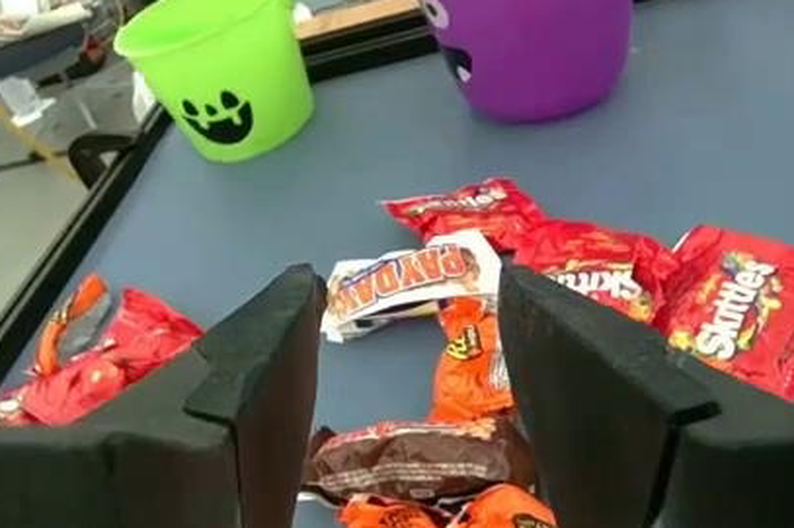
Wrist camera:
How far is the green basket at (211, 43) from where the fingertips are? (Unit: cm)
Answer:
37.8 cm.
How big is the gap between the gripper tips and the candy at (761, 295)? (Unit: cm)
Answer:
22.5 cm.
